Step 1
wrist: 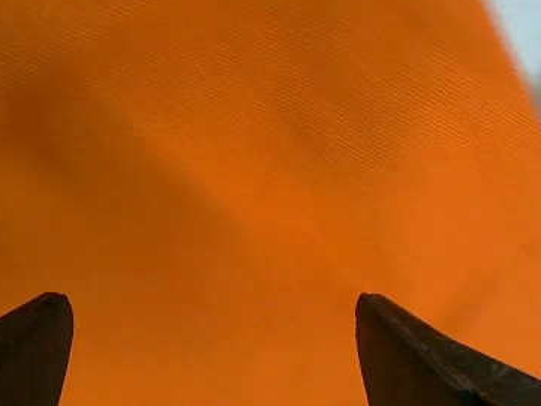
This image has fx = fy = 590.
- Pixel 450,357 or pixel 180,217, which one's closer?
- Pixel 450,357
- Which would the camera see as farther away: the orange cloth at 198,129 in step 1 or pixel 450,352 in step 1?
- The orange cloth at 198,129 in step 1
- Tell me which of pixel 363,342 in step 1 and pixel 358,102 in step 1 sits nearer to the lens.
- Pixel 363,342 in step 1
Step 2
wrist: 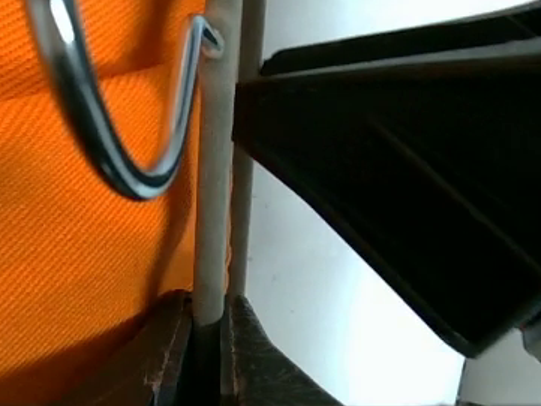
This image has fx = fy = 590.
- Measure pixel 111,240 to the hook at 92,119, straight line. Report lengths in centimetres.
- 4.4 cm
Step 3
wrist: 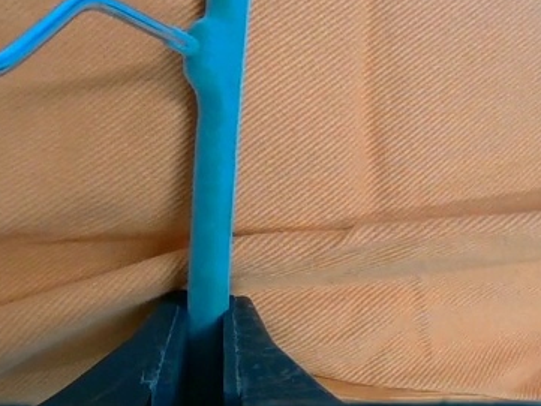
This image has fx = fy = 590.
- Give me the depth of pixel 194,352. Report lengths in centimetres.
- 11.5 cm
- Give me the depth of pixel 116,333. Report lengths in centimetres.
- 12.4 cm
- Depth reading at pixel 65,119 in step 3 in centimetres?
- 11.9 cm
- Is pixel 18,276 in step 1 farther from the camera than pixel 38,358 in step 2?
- Yes
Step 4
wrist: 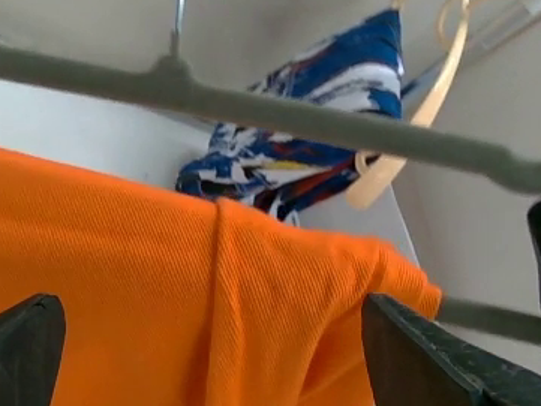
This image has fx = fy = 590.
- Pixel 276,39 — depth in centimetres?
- 85.0 cm
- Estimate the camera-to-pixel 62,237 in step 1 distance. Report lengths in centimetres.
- 19.1 cm
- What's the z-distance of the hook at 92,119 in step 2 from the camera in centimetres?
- 7.4 cm
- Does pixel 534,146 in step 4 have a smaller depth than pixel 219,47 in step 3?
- No
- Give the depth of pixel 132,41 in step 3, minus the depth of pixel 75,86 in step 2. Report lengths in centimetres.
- 4.9 cm
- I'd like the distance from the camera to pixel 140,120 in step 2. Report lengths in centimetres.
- 11.6 cm
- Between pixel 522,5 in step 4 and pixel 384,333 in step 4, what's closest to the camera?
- Pixel 384,333 in step 4
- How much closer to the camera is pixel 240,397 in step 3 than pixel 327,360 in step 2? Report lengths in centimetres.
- 18.7 cm
